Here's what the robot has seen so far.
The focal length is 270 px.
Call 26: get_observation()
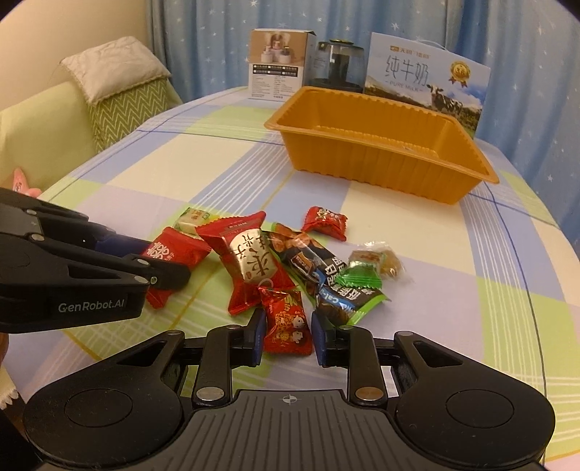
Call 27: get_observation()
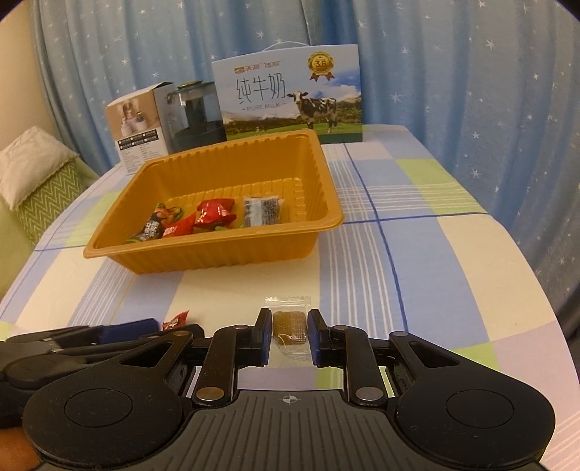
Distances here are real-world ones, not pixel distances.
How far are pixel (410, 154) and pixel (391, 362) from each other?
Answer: 46.1 cm
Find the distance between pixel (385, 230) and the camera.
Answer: 29.5 cm
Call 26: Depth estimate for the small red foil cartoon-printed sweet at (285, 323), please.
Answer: 13.4 cm
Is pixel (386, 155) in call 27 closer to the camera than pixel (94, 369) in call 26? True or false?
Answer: false
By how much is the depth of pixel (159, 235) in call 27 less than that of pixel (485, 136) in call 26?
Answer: 28.7 cm
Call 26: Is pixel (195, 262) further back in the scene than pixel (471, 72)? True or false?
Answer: false
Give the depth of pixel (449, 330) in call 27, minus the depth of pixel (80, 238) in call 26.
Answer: 5.8 cm
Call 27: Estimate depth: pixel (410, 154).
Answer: 44.2 cm
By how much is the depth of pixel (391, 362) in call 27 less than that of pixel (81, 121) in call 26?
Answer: 76.1 cm
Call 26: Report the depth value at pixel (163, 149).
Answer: 36.4 cm
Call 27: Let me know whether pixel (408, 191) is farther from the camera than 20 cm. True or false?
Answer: true
